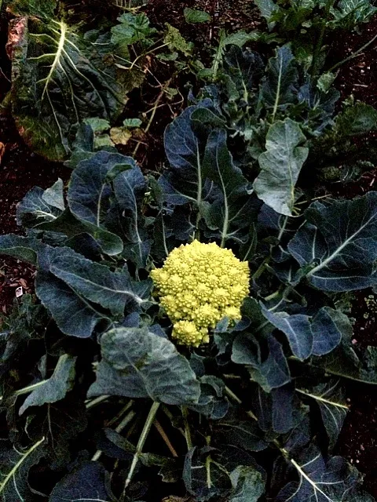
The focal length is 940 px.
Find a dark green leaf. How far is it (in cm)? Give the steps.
Position in the image: (60, 83)
Edge pixels: (56, 20), (64, 157)
Size in the image = √((64 - 56)² + (157 - 20)²) = 137 px
True size ≈ 24.0 cm
Depth = focal length · true size / size in the image = 940 · 24.0 / 137 = 164.7 cm
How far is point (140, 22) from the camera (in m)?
1.63
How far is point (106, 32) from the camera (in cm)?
169.4
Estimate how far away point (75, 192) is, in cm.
126.7
